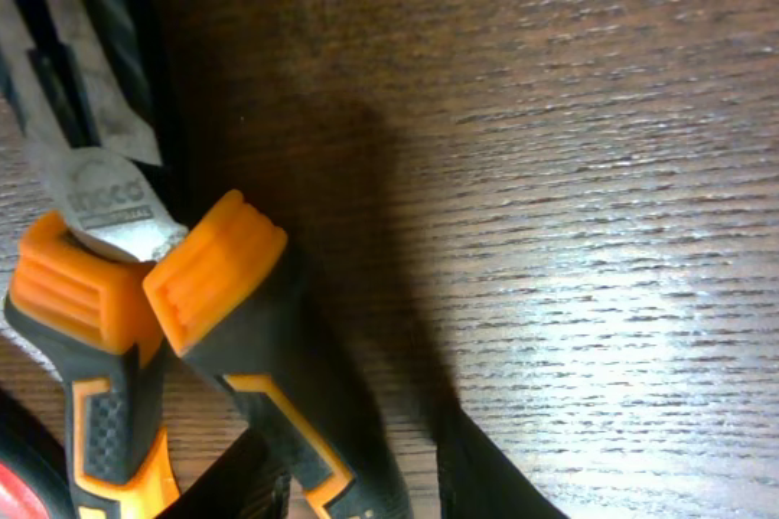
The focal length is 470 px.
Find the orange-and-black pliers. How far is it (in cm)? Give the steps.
Position in the image: (134, 283)
Edge pixels: (7, 321), (277, 226)
Span in pixels = sqrt((277 - 7)^2 + (321 - 226)^2) = 286 px
Real span ≈ 4.4 cm
Depth = focal length * real span / span in pixels = 470 * 4.4 / 286 = 7.2 cm
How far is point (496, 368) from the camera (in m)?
0.089
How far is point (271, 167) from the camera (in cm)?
7.4
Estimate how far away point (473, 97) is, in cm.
6.7
